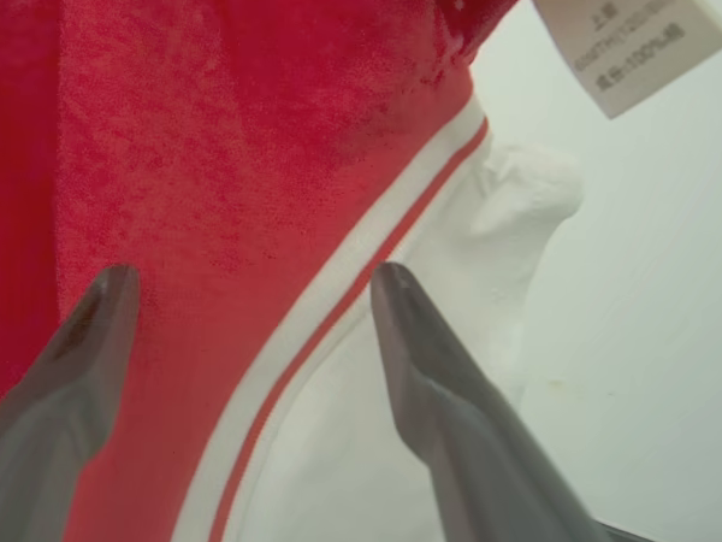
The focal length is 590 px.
The distance between the camera and the white care label at (627, 22) comes out to 13 cm.
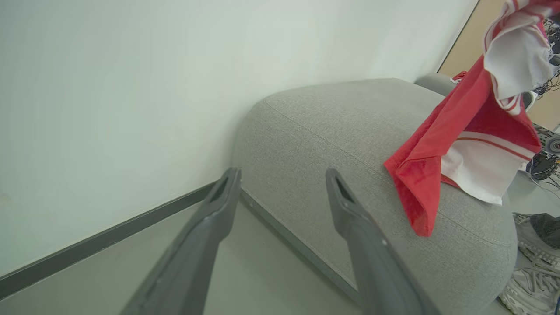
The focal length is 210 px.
The distance between the camera and the dark baseboard at (110, 236) comes out to 44 cm.
